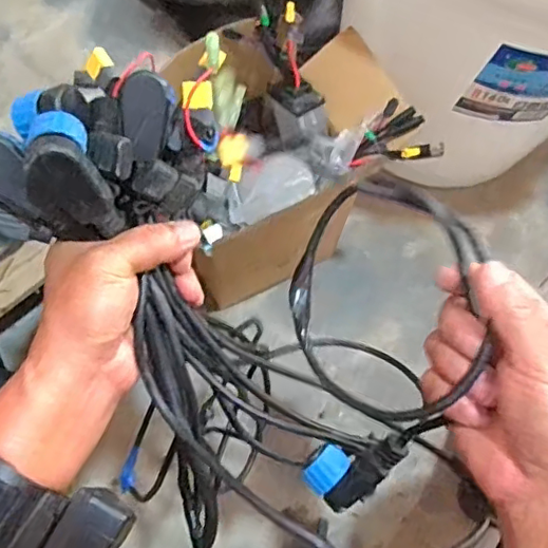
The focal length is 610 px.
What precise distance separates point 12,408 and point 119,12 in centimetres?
88.5

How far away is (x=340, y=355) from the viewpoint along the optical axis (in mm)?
885

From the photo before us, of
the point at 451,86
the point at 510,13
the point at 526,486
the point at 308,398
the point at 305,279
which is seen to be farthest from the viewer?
the point at 308,398

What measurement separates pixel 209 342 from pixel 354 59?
15.99 inches

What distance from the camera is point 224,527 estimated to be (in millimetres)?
790

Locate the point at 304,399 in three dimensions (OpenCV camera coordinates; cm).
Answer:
(4.2, 17.2, 85.6)

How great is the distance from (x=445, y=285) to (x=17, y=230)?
0.827ft

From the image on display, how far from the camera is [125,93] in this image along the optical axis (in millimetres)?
341

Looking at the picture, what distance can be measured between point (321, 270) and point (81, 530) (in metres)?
0.661

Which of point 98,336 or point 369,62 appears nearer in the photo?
point 98,336

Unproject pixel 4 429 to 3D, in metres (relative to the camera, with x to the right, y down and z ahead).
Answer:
(-0.140, 0.080, 0.320)

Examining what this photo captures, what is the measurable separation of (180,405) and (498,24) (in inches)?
20.44

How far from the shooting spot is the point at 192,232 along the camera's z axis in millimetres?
362

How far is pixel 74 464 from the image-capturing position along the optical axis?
0.341m

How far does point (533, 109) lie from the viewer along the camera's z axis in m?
0.682

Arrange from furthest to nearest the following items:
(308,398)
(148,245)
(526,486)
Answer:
1. (308,398)
2. (148,245)
3. (526,486)

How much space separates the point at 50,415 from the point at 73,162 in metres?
0.135

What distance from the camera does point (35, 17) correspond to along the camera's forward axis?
1.013 meters

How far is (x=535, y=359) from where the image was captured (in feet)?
0.983

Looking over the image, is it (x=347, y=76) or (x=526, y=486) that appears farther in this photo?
(x=347, y=76)

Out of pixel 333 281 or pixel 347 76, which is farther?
pixel 333 281

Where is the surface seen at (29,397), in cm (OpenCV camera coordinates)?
(-13.0, 6.5, 32.5)

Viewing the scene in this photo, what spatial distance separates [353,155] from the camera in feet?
2.037
